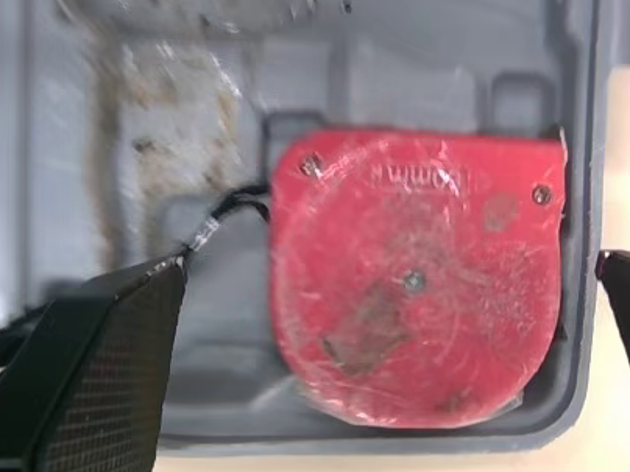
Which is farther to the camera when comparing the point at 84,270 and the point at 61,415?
the point at 84,270

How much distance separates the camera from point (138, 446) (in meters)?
0.078

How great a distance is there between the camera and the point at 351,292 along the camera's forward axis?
0.405 feet

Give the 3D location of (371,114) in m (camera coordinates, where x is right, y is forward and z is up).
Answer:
(0.013, 0.141, 0.028)

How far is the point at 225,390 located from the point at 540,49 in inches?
4.21

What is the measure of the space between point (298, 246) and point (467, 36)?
0.066m

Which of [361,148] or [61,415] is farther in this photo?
[361,148]

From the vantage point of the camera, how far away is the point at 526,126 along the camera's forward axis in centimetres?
14.1

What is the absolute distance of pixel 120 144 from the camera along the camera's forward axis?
0.139m

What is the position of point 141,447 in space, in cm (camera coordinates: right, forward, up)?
(-2.2, 7.9, -2.7)

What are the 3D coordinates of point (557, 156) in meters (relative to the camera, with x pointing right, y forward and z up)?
(0.050, 0.123, 0.016)

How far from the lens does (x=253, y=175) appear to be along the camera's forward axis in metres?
0.142

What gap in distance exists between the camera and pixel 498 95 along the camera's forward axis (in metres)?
0.142

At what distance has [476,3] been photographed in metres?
0.142

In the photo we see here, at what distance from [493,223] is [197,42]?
7.9 cm

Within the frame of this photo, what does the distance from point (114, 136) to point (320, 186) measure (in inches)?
1.99

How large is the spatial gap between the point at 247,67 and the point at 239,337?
0.063m

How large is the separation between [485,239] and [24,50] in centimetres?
10.7

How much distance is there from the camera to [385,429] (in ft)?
0.444

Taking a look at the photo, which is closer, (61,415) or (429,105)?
(61,415)

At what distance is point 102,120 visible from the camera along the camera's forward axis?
138 millimetres
